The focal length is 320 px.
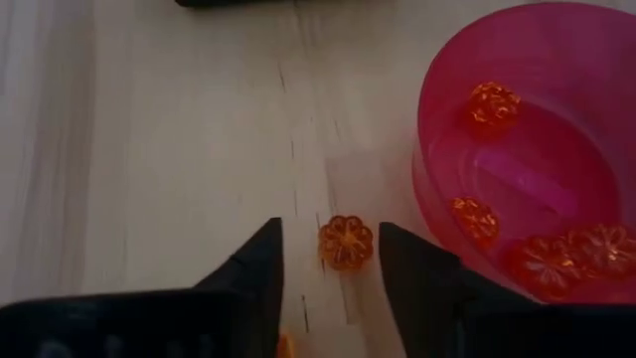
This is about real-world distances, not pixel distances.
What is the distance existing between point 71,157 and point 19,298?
2.53 inches

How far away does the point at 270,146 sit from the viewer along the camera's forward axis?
0.155 m

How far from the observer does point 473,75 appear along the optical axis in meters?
0.155

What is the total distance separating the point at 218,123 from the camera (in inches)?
6.30

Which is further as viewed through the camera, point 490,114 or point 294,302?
point 490,114

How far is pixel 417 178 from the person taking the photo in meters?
0.146

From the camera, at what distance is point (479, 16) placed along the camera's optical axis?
0.602 feet

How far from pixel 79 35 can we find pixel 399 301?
0.714 ft

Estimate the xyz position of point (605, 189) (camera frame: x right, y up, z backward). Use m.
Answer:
(0.129, -0.003, -0.144)

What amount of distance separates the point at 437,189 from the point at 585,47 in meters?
0.093

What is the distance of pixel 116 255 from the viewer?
13.8 centimetres

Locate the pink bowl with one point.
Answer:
[438, 189]

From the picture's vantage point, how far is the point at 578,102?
154 mm

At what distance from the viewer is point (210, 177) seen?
150 mm

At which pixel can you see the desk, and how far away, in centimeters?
(149,149), 15.5 centimeters

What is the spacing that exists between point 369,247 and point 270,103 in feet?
0.284

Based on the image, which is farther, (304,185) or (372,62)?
(372,62)

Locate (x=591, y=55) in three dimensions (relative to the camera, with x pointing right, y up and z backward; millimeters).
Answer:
(122, 57, -143)

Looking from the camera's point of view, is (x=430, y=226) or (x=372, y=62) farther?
(x=372, y=62)
